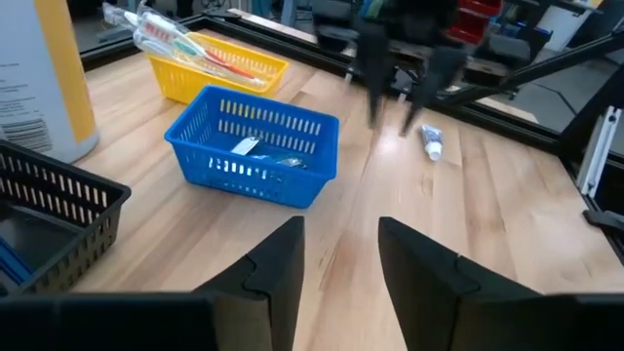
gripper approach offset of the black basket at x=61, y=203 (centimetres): 12
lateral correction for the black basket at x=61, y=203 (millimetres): left: 203
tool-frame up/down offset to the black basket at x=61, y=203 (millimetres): down: 43
